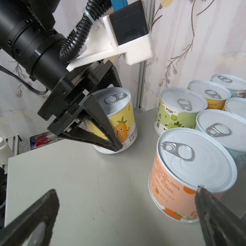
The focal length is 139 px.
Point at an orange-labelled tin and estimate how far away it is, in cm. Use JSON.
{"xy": [186, 170], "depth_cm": 13.0}
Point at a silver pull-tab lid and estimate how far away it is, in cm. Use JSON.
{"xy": [110, 104], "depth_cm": 18.9}
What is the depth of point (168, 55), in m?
0.702
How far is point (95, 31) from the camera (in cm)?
13.4
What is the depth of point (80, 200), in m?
0.161
